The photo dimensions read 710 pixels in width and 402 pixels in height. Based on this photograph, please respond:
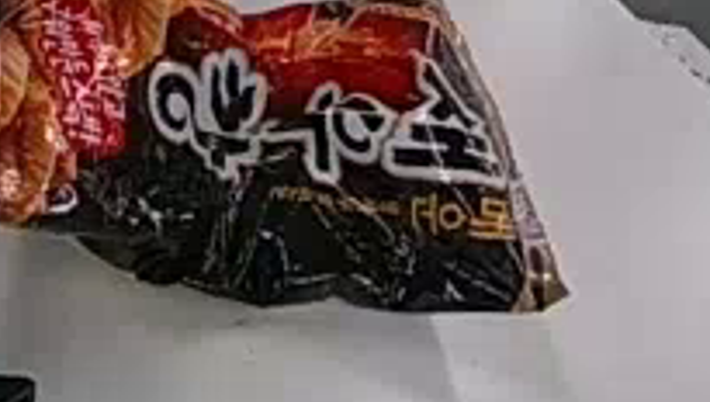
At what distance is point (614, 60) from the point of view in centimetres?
49.3

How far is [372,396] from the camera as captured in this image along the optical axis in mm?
237

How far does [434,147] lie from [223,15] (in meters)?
0.083

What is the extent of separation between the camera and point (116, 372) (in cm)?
20.8

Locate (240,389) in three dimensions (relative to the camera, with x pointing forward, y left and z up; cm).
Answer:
(22.1, 3.4, -5.5)

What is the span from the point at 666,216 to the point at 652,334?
89 millimetres

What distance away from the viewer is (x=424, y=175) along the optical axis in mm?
244

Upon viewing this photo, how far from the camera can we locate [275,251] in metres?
0.237

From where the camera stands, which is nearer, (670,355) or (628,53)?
(670,355)

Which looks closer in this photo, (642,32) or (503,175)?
(503,175)

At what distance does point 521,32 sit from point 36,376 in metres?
0.366

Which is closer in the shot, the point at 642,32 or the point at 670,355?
the point at 670,355

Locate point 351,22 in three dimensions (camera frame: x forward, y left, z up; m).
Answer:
(0.275, 0.002, 0.066)

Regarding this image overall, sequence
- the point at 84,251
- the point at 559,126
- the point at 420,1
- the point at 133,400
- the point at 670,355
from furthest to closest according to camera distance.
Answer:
1. the point at 559,126
2. the point at 670,355
3. the point at 420,1
4. the point at 84,251
5. the point at 133,400

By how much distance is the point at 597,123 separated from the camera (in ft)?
1.390

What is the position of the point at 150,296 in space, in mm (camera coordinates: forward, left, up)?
(230, 63, -29)

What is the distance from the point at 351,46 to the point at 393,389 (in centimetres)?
11.6

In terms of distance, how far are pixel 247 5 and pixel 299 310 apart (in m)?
0.185

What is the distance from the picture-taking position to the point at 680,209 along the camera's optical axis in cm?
39.1

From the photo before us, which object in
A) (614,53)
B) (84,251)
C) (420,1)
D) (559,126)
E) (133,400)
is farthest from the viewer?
(614,53)

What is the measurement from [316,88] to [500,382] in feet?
0.387

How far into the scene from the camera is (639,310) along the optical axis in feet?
1.053

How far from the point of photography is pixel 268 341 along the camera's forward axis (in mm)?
236
